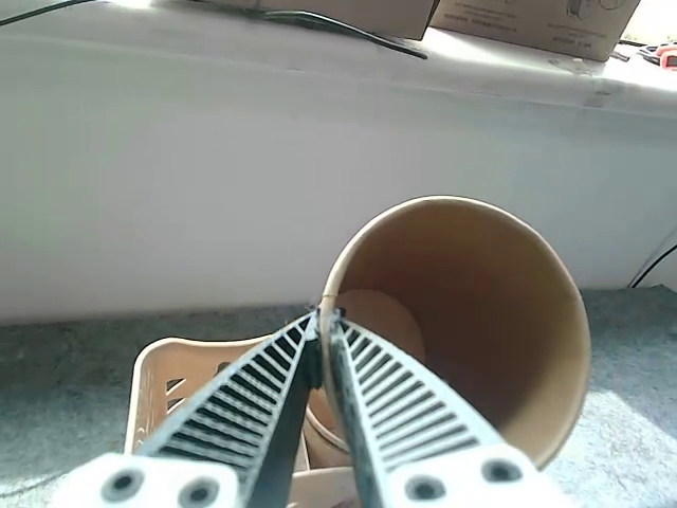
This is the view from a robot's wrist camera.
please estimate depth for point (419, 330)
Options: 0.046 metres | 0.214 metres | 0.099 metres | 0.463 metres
0.214 metres

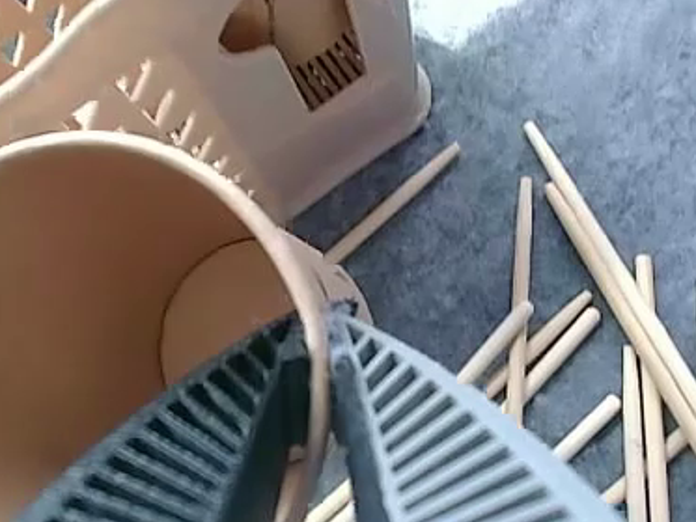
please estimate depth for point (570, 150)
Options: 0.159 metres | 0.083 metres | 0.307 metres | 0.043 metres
0.307 metres

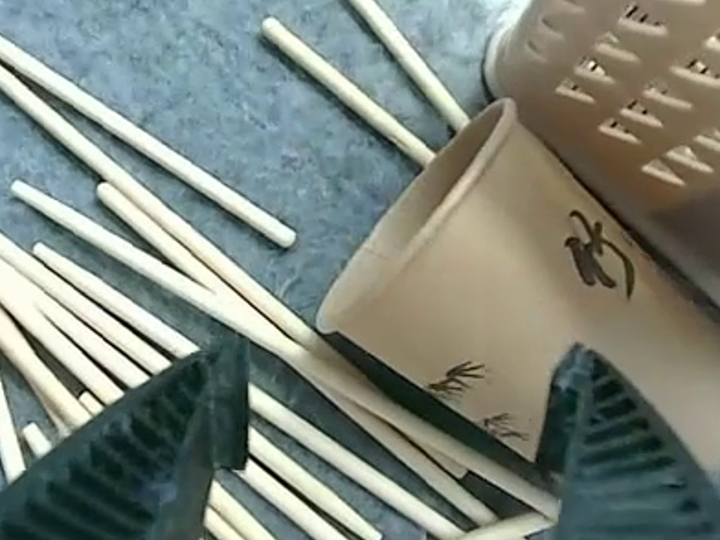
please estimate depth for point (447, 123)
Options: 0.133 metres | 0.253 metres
0.253 metres

